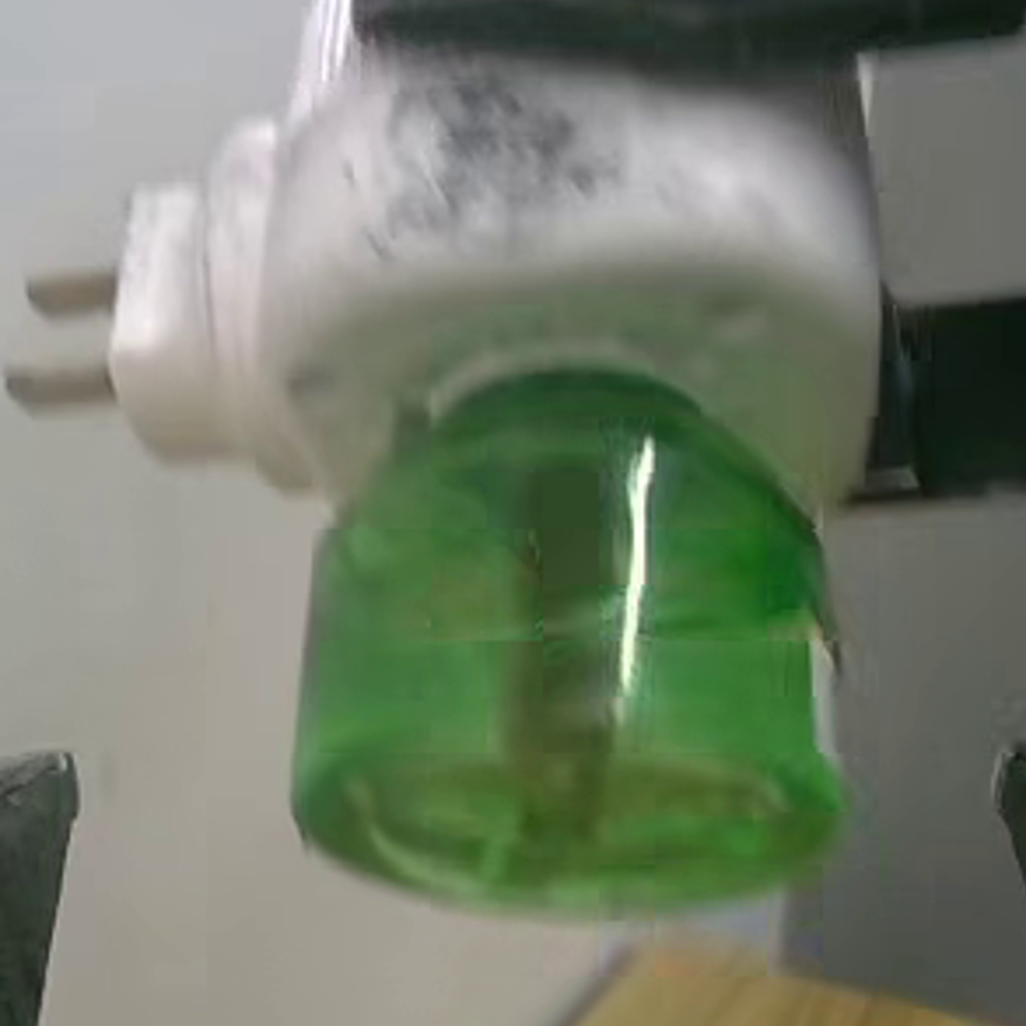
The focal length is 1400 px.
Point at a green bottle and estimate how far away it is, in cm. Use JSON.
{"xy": [565, 635], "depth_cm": 9.0}
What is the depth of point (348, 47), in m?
0.095
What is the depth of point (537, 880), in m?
0.105
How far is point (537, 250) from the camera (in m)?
0.092
